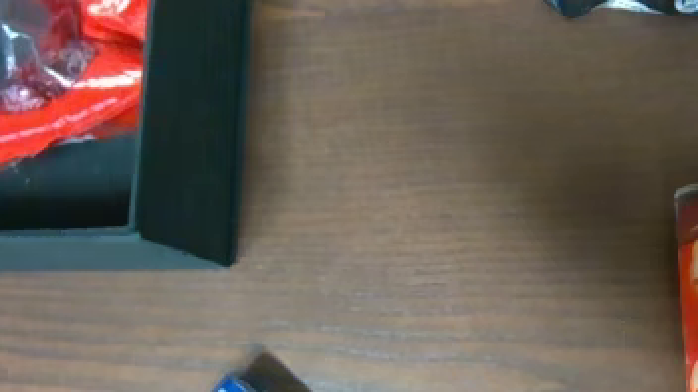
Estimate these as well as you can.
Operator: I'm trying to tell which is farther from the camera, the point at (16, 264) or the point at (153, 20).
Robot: The point at (16, 264).
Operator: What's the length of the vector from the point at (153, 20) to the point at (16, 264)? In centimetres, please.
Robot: 12.7 cm.
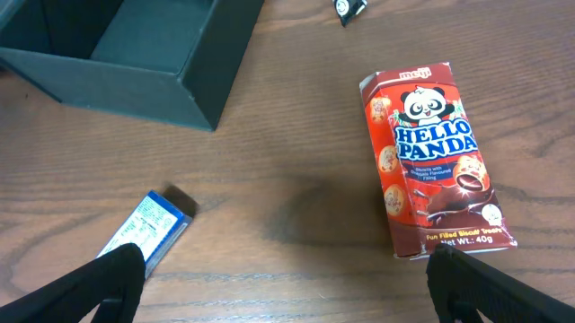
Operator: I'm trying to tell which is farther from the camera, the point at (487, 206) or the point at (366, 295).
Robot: The point at (366, 295).
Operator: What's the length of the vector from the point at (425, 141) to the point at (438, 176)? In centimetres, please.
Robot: 2.7 cm.
